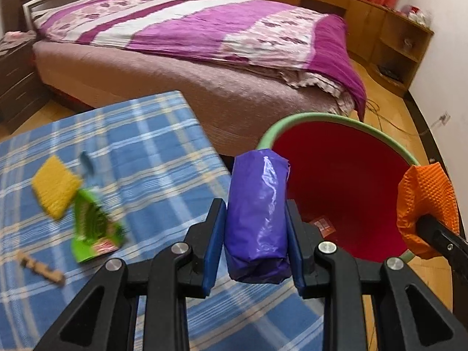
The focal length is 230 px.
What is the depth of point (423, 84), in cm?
160.1
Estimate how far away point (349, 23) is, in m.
2.311
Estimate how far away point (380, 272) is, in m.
0.065
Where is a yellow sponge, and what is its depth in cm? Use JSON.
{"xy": [66, 185], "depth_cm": 19.0}
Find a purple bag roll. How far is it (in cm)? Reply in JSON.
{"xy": [256, 245], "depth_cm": 9.1}
